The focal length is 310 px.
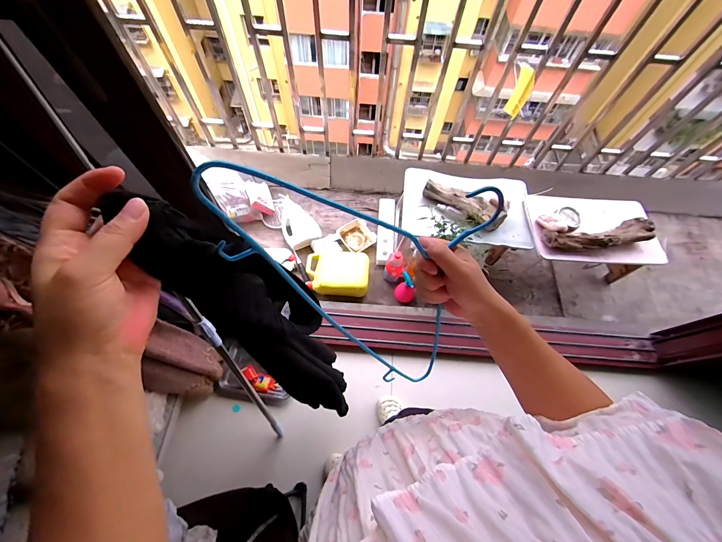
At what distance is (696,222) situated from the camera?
1753 millimetres

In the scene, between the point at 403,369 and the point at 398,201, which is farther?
the point at 398,201

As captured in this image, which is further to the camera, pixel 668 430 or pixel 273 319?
pixel 273 319

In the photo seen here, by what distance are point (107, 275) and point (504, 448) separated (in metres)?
0.310

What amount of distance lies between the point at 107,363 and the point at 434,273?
294 mm

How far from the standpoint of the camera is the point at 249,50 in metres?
1.344

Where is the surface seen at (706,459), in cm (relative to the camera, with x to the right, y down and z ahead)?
(20.4, 11.1, 18.5)

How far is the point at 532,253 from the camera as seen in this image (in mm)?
1580

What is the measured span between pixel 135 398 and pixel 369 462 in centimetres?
23.9

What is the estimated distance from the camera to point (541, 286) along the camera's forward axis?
157.3 centimetres

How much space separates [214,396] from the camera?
3.981 feet

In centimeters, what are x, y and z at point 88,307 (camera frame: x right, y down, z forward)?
(-16.2, 2.2, 18.6)

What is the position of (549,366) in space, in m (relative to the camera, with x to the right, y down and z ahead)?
(0.215, 0.109, 0.357)

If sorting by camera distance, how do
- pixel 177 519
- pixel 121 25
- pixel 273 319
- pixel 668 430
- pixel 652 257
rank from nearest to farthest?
pixel 668 430, pixel 273 319, pixel 177 519, pixel 121 25, pixel 652 257

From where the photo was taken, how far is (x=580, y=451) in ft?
0.747

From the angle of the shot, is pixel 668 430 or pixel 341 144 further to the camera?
pixel 341 144

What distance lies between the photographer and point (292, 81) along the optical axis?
54.56 inches

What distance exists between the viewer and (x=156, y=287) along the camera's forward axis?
0.246 meters

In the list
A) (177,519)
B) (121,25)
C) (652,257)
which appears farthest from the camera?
(652,257)

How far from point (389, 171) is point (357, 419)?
1248 mm

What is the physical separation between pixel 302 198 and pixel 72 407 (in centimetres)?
162.7

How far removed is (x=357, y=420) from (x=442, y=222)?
0.868 m

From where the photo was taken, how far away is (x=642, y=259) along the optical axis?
137.5 cm
